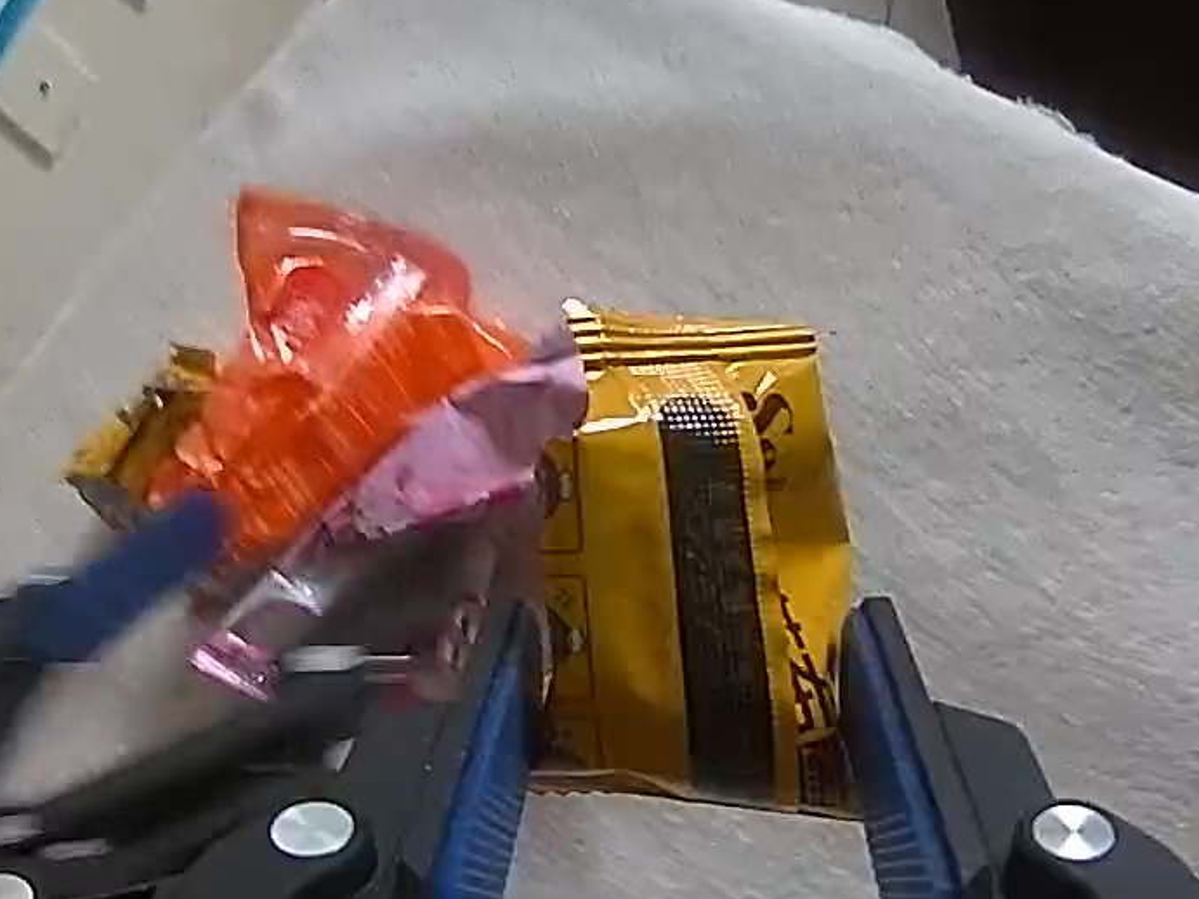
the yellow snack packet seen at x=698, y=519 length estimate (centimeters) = 5.8
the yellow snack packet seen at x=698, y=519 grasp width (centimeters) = 3.5
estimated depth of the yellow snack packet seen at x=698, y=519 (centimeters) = 12.0
